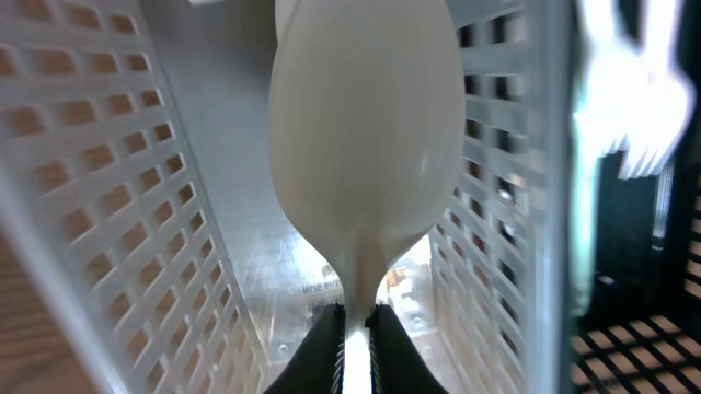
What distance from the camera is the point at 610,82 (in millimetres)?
159

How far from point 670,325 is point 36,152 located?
283 mm

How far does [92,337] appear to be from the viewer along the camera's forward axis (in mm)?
91

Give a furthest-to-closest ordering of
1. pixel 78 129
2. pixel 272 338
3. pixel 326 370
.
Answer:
pixel 272 338, pixel 78 129, pixel 326 370

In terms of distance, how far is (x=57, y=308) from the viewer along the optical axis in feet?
0.28

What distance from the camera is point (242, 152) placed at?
0.536 feet

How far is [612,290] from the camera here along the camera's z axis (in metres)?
0.20

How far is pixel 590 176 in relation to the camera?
17.7 centimetres

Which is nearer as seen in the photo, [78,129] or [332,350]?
[332,350]

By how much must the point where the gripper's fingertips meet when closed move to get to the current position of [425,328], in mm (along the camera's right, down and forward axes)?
(43, 43, 112)

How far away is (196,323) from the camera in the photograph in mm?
139

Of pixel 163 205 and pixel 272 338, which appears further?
pixel 272 338

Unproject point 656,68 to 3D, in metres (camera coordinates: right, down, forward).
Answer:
(0.136, -0.058, 0.158)

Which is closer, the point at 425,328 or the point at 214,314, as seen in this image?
the point at 214,314

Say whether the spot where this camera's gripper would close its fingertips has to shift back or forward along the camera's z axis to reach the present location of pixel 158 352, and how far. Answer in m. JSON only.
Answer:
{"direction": "forward", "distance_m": 0.019}

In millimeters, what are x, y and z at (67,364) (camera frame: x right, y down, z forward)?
(-160, 93, 196)

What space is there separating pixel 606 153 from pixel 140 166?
0.671 feet

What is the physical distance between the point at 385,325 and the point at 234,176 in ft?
0.38

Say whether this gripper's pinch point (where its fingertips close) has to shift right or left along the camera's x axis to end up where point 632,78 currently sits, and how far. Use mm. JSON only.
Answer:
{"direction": "right", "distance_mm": 127}

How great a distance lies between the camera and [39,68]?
0.296 feet

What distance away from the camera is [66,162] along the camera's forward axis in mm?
93

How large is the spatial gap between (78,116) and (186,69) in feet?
0.19

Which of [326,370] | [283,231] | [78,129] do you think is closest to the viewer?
[326,370]

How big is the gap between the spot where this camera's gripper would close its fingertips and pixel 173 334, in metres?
0.07

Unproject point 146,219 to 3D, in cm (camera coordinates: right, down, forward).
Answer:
(-7.0, 0.7, 12.0)

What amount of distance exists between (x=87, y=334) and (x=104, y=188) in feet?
0.13

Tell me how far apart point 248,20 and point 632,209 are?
0.21m
